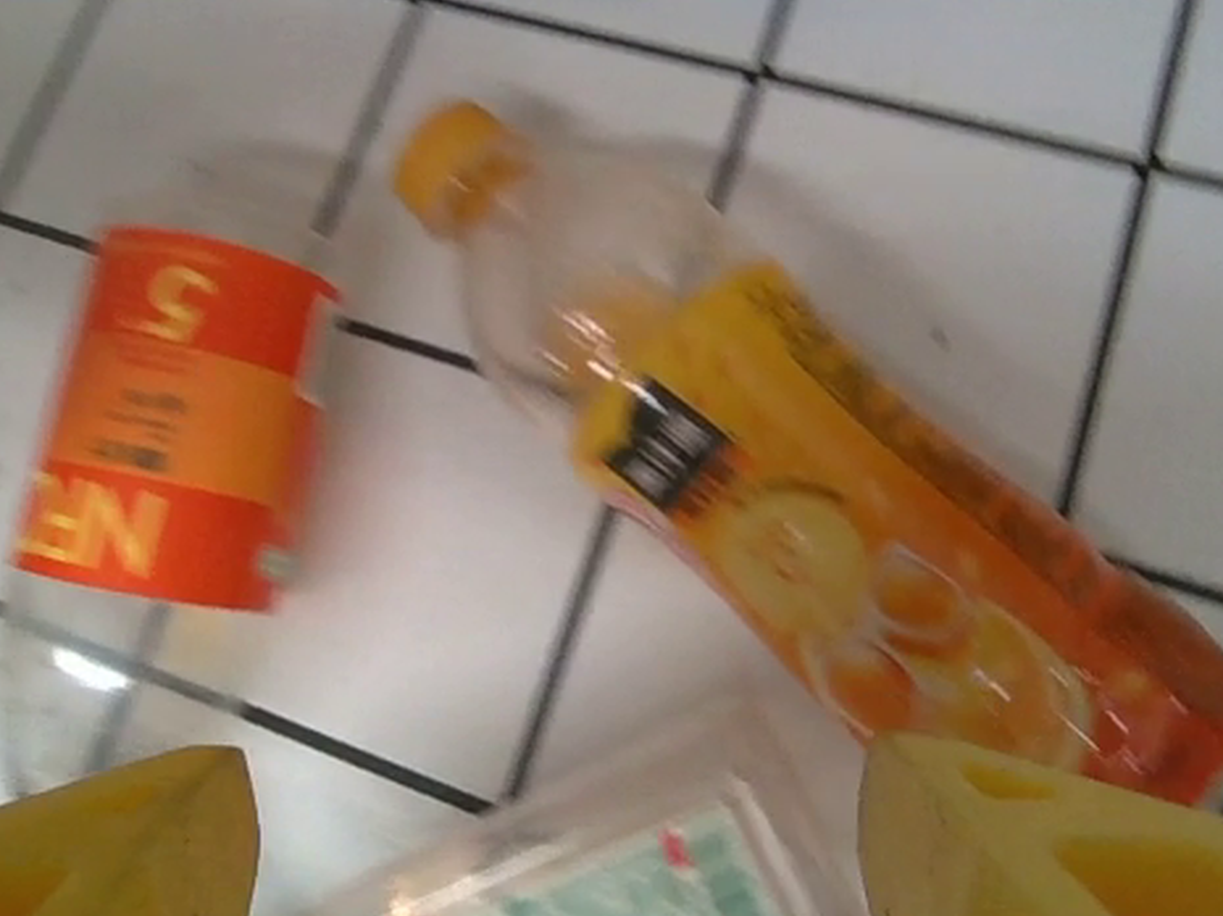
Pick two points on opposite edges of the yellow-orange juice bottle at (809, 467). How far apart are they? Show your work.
Actual size: about 5.2 cm
Edges: (710, 584), (883, 382)
Size in pixels = sqrt((883 - 710)^2 + (584 - 382)^2) = 266 px
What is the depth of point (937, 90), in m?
0.271
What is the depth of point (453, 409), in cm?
26.6
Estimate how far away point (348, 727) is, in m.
0.248
